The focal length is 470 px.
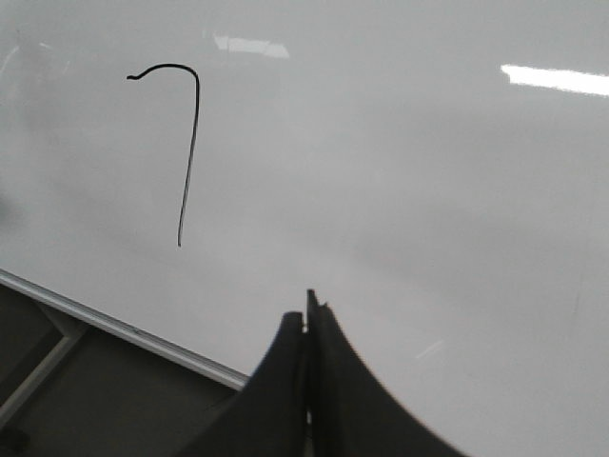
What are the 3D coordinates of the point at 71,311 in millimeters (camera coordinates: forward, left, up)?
(500, 243, -100)

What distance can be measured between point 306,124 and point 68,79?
0.867 feet

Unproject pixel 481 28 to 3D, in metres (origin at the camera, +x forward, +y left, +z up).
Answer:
(0.285, -0.108, 0.114)

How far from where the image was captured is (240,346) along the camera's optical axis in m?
0.420

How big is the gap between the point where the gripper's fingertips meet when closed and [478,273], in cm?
22.9

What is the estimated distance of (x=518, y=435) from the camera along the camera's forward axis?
323mm

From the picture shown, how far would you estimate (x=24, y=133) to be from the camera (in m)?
0.505

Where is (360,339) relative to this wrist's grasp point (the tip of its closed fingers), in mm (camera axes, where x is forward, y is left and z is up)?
(248, -43, -63)

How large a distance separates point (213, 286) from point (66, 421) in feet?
3.147

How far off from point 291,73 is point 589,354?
274mm

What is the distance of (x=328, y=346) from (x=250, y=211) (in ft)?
1.009

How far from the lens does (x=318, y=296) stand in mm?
374

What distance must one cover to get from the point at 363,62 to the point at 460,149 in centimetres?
8.8

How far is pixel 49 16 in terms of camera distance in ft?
1.510

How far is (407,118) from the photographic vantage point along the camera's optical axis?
1.031ft

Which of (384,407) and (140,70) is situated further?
(140,70)

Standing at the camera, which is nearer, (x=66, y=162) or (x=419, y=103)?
(x=419, y=103)

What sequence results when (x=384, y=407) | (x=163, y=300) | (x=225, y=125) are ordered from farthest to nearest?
(x=163, y=300) > (x=225, y=125) > (x=384, y=407)

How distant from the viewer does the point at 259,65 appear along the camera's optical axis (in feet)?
1.193

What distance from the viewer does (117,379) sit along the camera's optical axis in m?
1.143

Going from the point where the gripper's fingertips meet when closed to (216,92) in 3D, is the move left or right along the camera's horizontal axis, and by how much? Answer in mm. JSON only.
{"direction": "left", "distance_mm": 74}

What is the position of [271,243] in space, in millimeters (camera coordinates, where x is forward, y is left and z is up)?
(390, 25, -21)

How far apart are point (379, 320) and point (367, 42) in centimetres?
20.0

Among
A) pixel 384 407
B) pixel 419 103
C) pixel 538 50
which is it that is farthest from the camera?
pixel 419 103

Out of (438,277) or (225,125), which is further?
(225,125)

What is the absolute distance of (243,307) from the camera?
0.414 m

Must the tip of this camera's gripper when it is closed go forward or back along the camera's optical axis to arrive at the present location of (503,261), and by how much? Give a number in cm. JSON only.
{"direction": "forward", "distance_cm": 18.9}
